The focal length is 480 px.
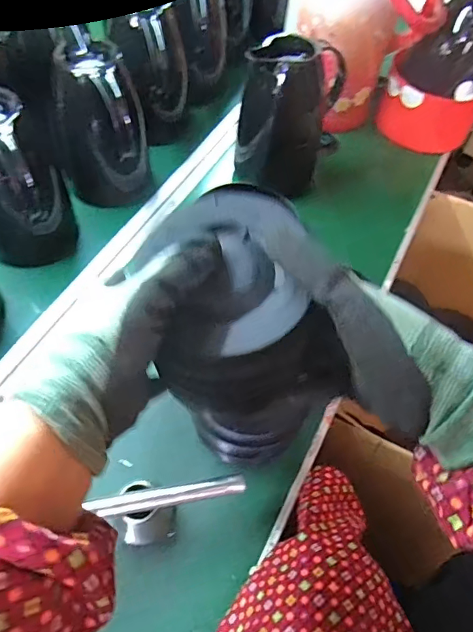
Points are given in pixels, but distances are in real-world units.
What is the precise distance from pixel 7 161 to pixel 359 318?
0.43 m

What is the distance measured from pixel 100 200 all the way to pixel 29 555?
2.041 feet

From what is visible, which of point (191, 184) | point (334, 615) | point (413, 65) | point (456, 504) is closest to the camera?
point (456, 504)

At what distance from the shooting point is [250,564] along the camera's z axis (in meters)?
0.48

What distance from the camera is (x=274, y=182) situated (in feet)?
2.40

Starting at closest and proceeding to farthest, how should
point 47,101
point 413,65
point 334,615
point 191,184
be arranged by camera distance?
point 334,615 → point 47,101 → point 191,184 → point 413,65

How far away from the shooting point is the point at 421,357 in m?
0.24

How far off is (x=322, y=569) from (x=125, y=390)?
25.7 centimetres

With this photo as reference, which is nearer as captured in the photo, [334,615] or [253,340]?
[253,340]

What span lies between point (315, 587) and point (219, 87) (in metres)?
0.79

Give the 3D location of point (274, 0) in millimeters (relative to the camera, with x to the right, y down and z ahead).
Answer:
(78, -644, 982)

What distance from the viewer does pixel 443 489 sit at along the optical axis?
9.94 inches

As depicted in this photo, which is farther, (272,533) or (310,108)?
(310,108)

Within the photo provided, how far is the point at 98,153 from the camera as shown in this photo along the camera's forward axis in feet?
2.21

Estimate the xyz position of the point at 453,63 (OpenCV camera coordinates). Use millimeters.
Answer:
(355, -413, 785)

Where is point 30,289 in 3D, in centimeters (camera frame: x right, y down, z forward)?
(-27.8, -3.6, 64.7)

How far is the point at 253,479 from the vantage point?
0.53 meters

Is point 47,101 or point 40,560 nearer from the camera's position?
point 40,560

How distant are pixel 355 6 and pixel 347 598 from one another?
2.419 ft

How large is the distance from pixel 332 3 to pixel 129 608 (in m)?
0.81

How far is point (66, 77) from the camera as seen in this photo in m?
0.60

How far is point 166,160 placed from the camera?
0.83 m

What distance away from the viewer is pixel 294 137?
2.254 ft
